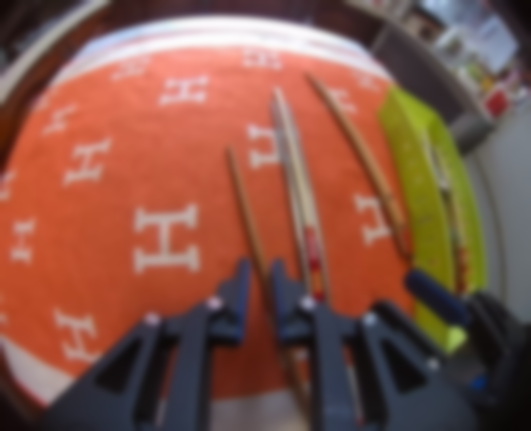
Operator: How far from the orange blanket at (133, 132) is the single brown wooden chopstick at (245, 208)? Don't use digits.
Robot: Thirteen centimetres.
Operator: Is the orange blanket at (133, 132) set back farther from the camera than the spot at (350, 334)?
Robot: Yes.
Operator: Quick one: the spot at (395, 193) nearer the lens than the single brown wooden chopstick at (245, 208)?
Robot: No.
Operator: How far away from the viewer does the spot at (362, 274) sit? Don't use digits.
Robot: Fourteen centimetres.
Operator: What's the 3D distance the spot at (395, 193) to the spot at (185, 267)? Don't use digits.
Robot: Twenty centimetres.
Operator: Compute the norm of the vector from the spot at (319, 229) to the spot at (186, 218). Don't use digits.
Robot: Nine centimetres.
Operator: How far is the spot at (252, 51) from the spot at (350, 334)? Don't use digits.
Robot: Thirty-one centimetres.
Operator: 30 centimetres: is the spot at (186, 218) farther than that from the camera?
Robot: No.
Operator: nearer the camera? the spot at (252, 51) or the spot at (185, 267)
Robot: The spot at (185, 267).
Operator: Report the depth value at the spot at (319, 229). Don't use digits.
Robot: Fourteen centimetres.
